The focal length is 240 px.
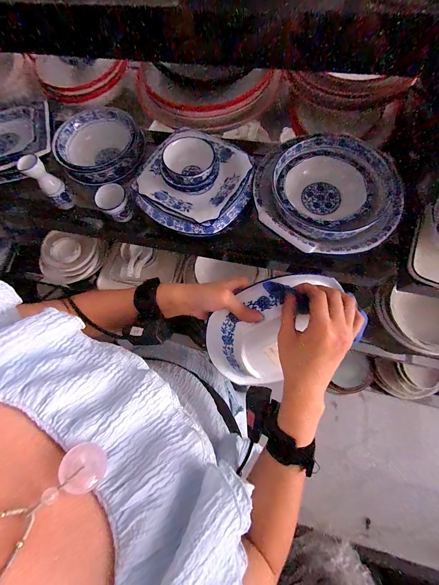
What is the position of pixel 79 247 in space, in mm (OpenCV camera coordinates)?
(-511, -163, 881)

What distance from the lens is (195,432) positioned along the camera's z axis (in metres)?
0.234

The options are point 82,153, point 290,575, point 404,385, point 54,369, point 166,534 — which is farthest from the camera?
point 404,385

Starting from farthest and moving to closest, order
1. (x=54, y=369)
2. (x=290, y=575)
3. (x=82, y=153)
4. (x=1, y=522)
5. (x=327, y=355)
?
(x=290, y=575)
(x=82, y=153)
(x=327, y=355)
(x=54, y=369)
(x=1, y=522)

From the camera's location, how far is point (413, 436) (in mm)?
1719

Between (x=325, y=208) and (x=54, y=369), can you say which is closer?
(x=54, y=369)

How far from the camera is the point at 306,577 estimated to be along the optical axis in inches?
33.44

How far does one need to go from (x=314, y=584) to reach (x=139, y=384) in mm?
1161

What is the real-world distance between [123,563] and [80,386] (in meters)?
0.117

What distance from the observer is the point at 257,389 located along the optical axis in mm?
335

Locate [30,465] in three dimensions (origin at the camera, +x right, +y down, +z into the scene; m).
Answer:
(-0.122, 0.112, 0.155)

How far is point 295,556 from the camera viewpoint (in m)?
0.931

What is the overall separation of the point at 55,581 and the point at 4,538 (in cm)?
3.5

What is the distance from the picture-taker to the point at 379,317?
0.736 m

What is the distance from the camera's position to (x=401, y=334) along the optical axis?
72.2 centimetres

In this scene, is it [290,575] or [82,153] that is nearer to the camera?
[82,153]

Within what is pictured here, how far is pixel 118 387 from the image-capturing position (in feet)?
0.747

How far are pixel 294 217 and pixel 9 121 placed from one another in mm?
743

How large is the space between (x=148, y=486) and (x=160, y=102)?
73.4 centimetres

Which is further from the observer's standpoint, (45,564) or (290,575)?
(290,575)

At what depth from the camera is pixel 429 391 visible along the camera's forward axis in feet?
3.304

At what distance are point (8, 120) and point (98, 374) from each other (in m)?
0.762

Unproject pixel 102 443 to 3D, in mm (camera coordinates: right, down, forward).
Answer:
(-89, 115, 184)
